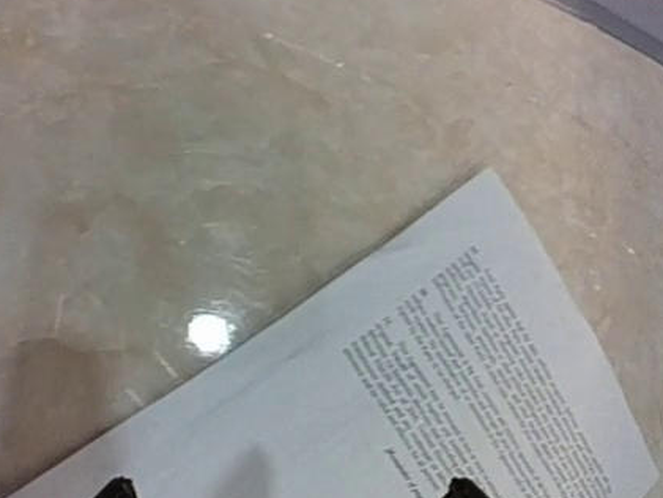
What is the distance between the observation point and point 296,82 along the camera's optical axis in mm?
235

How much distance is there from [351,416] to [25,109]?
0.184m

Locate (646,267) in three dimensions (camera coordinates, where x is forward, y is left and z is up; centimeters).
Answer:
(29.1, -19.3, -1.2)

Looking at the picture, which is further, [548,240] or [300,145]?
[548,240]

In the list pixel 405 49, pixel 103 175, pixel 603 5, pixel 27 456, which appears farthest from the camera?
pixel 603 5

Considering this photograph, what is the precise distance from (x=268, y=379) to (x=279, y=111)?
11.4 cm

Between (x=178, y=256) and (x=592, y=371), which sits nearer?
(x=178, y=256)

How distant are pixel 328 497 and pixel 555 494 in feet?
0.398

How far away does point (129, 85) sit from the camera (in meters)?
0.208

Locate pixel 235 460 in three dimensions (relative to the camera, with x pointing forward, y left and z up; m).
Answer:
(0.190, 0.035, -0.080)

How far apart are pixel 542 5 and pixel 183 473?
0.335 m

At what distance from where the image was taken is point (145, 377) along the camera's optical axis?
187 mm

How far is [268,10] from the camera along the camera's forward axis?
0.239 meters

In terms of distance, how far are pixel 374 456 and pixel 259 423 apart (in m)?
0.050

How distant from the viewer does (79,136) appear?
19.7 centimetres

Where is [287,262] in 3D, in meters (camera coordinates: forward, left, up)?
(0.215, 0.018, -0.005)

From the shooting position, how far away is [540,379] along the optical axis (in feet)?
0.802

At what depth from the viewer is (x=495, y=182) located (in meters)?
0.258

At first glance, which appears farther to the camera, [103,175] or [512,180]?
[512,180]

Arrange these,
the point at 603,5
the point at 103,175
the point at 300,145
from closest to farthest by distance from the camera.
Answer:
the point at 103,175 → the point at 300,145 → the point at 603,5

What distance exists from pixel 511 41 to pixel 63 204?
0.841 feet

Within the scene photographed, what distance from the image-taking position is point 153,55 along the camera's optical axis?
214 millimetres

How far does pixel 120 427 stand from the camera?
0.586 ft
